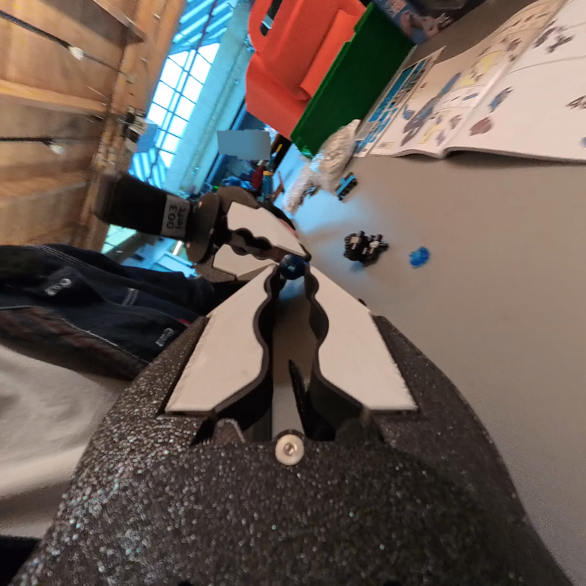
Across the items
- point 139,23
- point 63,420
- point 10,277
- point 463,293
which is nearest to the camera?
point 463,293

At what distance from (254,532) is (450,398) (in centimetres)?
5.5

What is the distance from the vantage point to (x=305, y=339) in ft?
0.936

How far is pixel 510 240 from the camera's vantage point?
0.140m

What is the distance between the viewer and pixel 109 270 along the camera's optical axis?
379 mm

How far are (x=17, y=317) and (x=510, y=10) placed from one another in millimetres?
592

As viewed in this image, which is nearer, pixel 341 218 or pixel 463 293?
pixel 463 293

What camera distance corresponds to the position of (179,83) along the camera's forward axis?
489.8 centimetres

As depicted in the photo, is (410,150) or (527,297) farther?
(410,150)

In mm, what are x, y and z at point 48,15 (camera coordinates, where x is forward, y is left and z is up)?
(2698, 2684, 3043)

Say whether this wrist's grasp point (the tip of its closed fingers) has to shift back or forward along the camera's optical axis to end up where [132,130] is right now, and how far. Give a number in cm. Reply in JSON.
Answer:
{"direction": "forward", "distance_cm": 378.8}

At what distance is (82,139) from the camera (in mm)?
4038

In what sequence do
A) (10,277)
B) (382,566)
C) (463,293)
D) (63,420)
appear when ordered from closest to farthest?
(382,566), (463,293), (63,420), (10,277)

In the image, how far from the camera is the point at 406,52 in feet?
1.551

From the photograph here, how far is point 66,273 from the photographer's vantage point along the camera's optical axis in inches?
11.75

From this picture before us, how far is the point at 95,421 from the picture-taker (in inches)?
10.33

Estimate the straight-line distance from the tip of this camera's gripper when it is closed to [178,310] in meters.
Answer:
0.282

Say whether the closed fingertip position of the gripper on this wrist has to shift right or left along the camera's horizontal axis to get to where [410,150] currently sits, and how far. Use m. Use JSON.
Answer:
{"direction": "right", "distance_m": 0.129}

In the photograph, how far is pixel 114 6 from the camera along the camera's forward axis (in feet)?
10.037

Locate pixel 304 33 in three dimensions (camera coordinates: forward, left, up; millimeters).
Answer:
(602, -29, 635)

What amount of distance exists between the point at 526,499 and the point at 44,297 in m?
0.422

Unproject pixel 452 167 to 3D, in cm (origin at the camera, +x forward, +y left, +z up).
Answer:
(21.3, -13.8, 10.9)

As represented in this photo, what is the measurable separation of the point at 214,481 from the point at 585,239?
174 millimetres

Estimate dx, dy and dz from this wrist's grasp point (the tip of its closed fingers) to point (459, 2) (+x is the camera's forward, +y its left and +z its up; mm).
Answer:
(175, -222, 372)

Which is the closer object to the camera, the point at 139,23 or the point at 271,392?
the point at 271,392

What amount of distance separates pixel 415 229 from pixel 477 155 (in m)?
0.069

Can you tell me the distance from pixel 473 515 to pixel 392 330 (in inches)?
2.04
